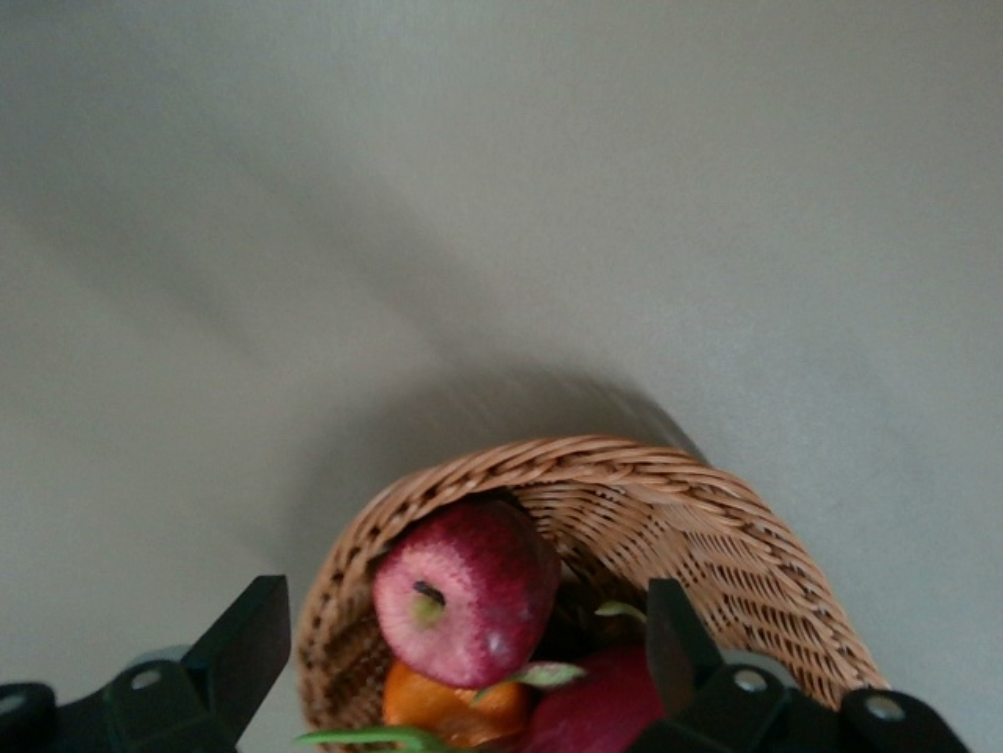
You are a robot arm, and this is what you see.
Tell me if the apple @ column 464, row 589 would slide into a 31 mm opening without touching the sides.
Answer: no
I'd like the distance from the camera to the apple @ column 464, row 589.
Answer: 229 mm
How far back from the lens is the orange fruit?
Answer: 266 mm
